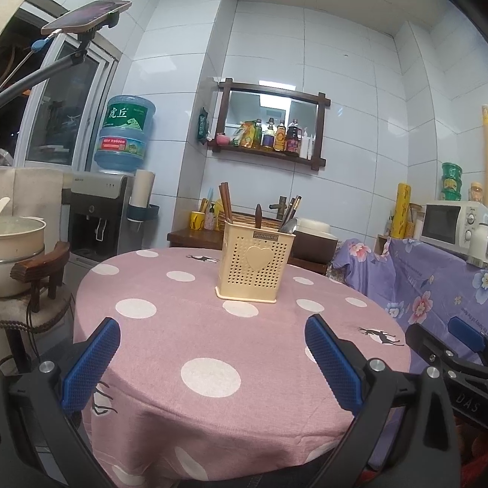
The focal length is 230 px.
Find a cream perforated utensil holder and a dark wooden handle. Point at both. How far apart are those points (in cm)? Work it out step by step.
Cream perforated utensil holder: pixel (254, 255), depth ≈ 45.3 cm
Dark wooden handle: pixel (35, 268), depth ≈ 39.0 cm
Gap across the image ≈ 46.7 cm
Depth gap = 45.3 - 39.0 = 6.3 cm
Straight-line distance = √(gap across the image² + depth gap²) = √(46.7² + 6.3²) = 47.1 cm
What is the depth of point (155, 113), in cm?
108.9
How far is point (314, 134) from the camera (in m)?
1.284
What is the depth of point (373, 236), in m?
1.323
